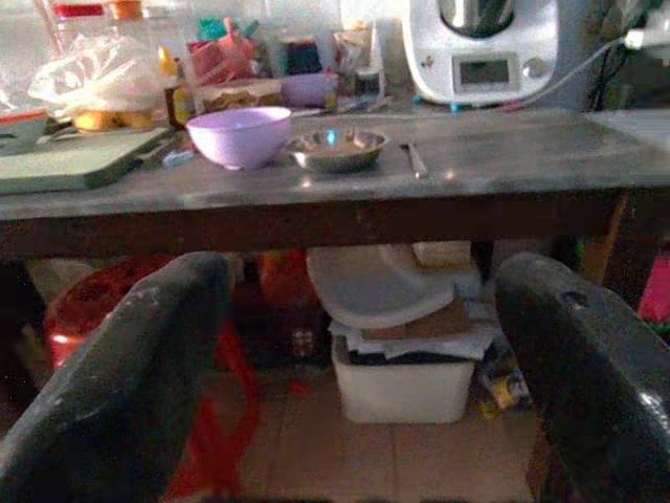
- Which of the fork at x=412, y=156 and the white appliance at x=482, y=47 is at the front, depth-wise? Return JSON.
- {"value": "fork"}
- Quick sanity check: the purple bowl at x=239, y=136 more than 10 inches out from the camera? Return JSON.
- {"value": true}
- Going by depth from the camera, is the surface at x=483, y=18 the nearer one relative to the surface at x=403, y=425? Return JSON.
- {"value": true}
